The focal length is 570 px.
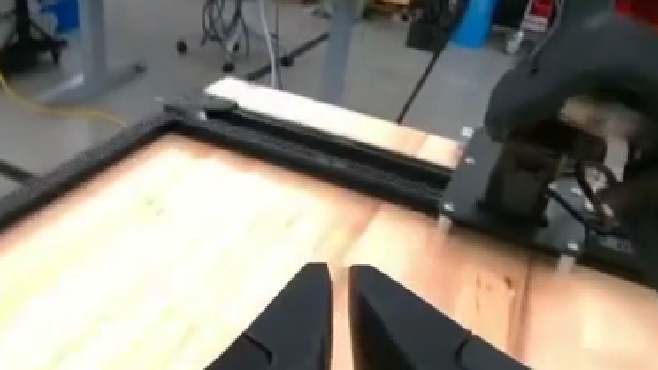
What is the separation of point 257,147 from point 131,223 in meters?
0.17

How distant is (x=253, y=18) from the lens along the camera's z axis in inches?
141.37

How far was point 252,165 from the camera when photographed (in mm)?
605

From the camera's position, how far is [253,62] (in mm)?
3423

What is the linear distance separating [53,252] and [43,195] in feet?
0.25

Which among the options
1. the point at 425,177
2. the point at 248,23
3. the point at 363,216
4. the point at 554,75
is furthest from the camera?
the point at 248,23

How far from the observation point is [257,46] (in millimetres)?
3598

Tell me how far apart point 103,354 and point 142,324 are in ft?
0.12

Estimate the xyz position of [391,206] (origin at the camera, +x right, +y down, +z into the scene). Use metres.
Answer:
(0.061, 0.021, 0.577)

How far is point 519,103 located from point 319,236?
33.1 cm

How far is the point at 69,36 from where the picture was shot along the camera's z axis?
324.6 centimetres

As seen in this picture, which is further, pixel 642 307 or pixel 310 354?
pixel 642 307

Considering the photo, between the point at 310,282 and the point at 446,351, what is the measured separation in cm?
3.1

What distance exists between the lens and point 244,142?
618 millimetres

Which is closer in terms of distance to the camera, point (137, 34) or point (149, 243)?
point (149, 243)

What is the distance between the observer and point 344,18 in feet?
7.79

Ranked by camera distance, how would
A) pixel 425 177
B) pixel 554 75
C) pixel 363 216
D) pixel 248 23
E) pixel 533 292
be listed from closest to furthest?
pixel 554 75, pixel 533 292, pixel 363 216, pixel 425 177, pixel 248 23

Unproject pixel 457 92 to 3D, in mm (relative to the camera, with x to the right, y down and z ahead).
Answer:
(744, -539, 3432)

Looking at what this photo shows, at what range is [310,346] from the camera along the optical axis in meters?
0.07

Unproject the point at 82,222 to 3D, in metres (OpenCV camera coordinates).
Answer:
(-0.213, 0.032, 0.479)

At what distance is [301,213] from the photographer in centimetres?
54.0

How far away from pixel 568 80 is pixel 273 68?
3157 mm
